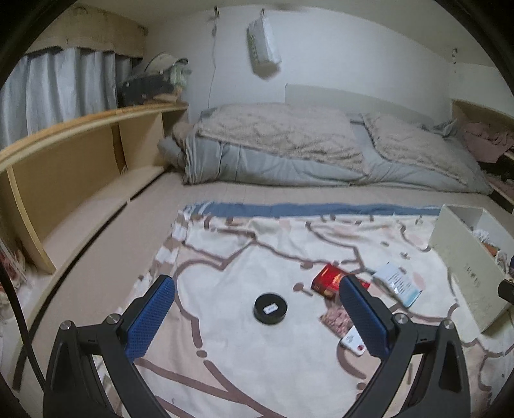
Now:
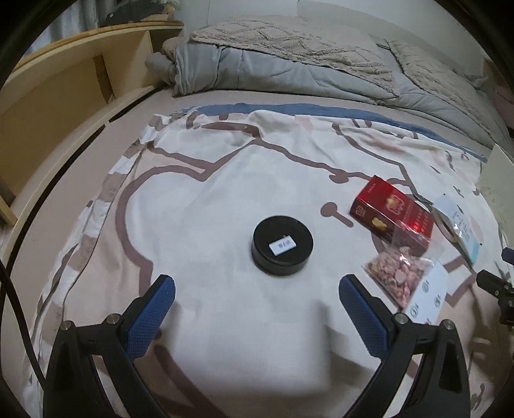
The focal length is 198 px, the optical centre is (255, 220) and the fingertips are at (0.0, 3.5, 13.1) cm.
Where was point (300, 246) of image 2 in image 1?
[281, 308]
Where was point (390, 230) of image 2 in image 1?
[335, 296]
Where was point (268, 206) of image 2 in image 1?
[262, 287]
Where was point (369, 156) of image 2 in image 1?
[330, 245]
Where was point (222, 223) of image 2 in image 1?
[236, 297]
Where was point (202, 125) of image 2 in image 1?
[216, 228]
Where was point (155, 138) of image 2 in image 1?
[185, 235]
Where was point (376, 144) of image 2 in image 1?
[337, 235]
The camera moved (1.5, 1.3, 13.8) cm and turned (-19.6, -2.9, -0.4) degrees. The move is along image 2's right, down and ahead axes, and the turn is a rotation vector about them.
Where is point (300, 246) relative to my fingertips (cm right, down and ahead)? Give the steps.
Match in image 1: (281, 308)
Lens distortion: too large to triangulate
Estimated depth ≈ 14.5 cm
Right of the camera = (x − centre x) × depth ÷ focal length = (300 − 255) × 14.5 ÷ 198 = 3.3 cm
Down from the camera = (y − centre y) × depth ÷ focal length = (246 − 220) × 14.5 ÷ 198 = 1.9 cm
From the fingertips = (right, down, depth) − fingertips = (3.3, 1.9, 14.5) − (0.0, 3.5, 13.1) = (3.3, -1.6, 1.4) cm
Between the fingers? no
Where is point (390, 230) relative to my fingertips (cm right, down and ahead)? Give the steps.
Match in image 1: (335, 296)
Lens distortion: too large to triangulate
Estimated depth ≈ 14.8 cm
Right of the camera ≈ 12.2 cm
Down from the camera ≈ 0.9 cm
From the fingertips = (right, down, depth) − fingertips = (12.2, 0.9, 14.8) − (0.0, 3.5, 13.1) = (12.2, -2.6, 1.7) cm
Between the fingers? no
